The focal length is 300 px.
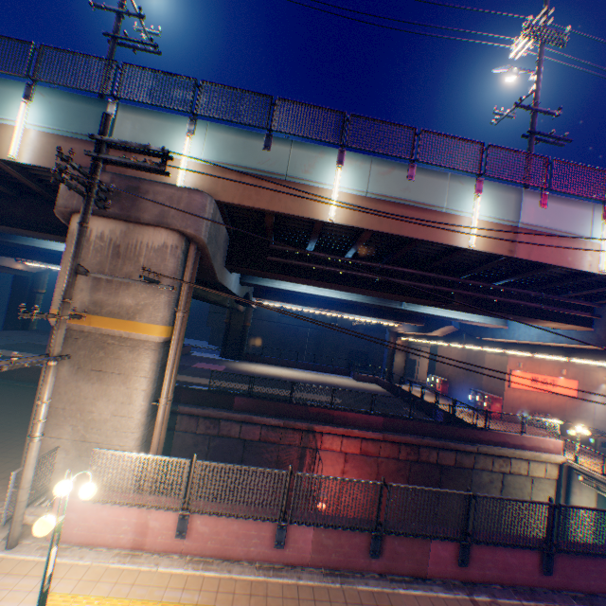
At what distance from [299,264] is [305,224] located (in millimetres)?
2167

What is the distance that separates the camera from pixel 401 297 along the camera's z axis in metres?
14.6

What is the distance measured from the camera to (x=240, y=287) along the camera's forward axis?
19328 millimetres

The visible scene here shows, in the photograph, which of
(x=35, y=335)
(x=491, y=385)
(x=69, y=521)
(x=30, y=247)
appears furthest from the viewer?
(x=35, y=335)

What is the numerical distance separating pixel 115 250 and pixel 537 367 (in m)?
34.4

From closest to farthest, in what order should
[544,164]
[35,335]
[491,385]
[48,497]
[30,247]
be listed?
1. [48,497]
2. [544,164]
3. [30,247]
4. [491,385]
5. [35,335]

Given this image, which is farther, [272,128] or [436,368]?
[436,368]

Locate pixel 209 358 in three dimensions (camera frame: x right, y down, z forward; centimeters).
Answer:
(-1124, 667, 3650)

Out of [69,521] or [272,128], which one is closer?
[69,521]

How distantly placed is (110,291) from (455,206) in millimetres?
11457

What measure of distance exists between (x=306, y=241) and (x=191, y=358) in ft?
86.3

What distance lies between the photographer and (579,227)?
11.0 m

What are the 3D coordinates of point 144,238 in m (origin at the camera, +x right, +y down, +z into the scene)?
(-4.64, -1.90, 8.86)

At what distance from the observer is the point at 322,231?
1182 centimetres

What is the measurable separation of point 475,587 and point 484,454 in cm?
1350

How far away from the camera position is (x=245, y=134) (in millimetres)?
10070

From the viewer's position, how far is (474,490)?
1866 centimetres

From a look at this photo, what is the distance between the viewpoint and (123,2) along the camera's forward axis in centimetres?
1058

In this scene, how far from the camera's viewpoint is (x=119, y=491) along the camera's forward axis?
24.4 ft

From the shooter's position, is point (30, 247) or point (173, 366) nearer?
point (173, 366)

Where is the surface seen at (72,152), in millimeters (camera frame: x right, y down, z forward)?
(-4890, -3183, 6426)

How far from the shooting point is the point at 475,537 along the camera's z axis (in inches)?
299

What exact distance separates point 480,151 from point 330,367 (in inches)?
1297
